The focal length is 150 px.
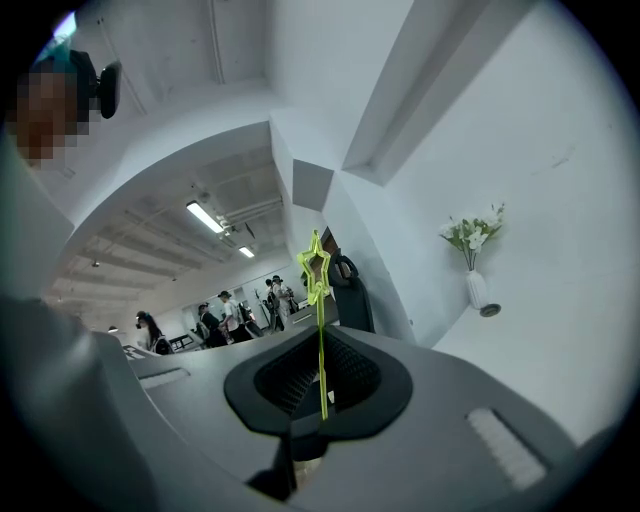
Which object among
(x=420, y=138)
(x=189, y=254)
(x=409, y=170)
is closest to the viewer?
(x=420, y=138)

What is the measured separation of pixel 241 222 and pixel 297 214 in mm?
1663

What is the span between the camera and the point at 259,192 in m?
2.857

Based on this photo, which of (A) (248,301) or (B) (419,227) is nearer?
(B) (419,227)

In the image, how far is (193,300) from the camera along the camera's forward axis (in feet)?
13.525

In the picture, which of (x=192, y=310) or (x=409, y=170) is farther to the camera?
(x=192, y=310)

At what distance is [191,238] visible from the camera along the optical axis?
3.345m

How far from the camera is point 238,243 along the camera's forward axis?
407.3 centimetres

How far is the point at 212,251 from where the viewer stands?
4.299m

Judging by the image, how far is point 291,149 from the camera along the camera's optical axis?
2.116ft

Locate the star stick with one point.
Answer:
[322, 369]

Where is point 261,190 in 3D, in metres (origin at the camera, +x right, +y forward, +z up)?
(-1.220, 2.829, 1.286)

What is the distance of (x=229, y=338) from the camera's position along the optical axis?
280.2 cm

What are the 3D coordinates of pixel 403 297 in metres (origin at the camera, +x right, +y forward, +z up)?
(0.328, 0.545, -0.176)

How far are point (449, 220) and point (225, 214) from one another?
329.3 centimetres

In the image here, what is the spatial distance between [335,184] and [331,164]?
0.320ft

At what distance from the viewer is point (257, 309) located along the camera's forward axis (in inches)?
176.36

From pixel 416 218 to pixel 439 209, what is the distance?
0.116 m
